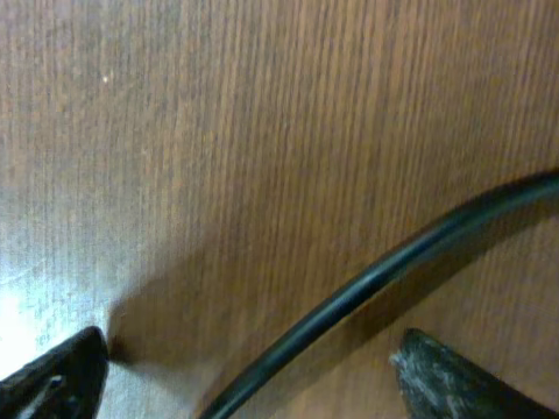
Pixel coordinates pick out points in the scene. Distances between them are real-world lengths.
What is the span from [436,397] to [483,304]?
0.03 meters

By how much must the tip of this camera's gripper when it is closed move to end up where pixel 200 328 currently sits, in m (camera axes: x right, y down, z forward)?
(-0.014, -0.003, 0.004)

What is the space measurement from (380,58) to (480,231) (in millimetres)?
50

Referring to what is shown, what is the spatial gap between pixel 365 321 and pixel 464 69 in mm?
68

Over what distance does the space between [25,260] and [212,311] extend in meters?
0.05

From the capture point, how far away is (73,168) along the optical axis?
0.300 ft

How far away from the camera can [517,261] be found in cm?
10.1

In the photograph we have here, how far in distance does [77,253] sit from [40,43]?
5.3 cm

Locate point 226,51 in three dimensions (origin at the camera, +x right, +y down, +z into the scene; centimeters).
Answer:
(-1.3, -3.8, 9.0)

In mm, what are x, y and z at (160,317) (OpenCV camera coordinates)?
(-32, 28, 98)

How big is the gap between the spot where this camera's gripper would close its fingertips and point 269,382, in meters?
0.01

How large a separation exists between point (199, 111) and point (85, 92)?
29 millimetres

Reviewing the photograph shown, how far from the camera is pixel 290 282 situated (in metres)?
0.10

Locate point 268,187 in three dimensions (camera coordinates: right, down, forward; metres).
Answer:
(-0.003, -0.005, 0.095)

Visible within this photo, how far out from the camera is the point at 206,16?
0.293 ft

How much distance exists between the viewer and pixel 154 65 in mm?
90

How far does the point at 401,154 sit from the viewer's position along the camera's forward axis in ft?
0.32

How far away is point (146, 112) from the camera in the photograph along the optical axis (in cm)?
9.1

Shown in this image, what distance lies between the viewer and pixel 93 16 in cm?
8.7

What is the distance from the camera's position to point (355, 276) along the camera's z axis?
0.10 metres

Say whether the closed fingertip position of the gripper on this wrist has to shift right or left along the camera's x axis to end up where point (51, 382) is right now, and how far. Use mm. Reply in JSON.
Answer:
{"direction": "left", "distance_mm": 36}
